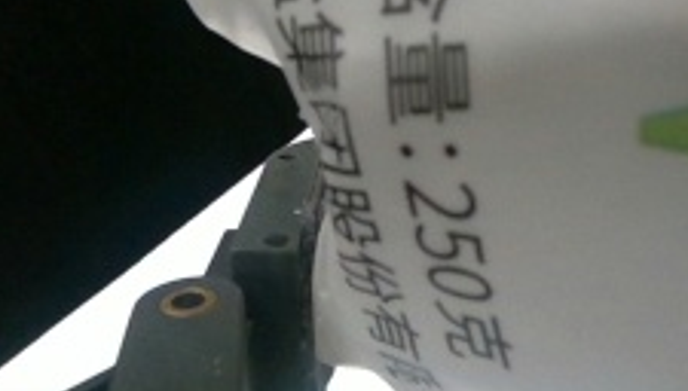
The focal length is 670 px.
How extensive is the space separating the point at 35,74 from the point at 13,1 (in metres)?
0.10

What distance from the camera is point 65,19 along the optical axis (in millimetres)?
942

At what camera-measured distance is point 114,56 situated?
99.7 centimetres

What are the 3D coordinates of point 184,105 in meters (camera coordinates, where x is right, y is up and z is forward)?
(-0.255, 0.147, 1.082)

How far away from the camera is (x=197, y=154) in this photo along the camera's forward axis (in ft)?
3.65

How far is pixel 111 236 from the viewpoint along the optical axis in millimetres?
1039

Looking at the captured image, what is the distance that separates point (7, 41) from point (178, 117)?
0.887 ft

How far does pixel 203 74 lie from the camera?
1.09 metres

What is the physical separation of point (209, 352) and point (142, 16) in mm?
1026

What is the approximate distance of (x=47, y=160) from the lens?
37.88 inches

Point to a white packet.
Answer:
(652,62)

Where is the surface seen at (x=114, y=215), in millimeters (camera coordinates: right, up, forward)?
(-348, -29, 1038)

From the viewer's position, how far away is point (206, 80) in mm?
1100

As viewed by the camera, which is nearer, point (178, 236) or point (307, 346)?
point (307, 346)

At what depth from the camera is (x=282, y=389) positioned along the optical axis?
0.09 meters

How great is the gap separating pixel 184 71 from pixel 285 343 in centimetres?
103.5

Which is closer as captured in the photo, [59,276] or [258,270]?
[258,270]
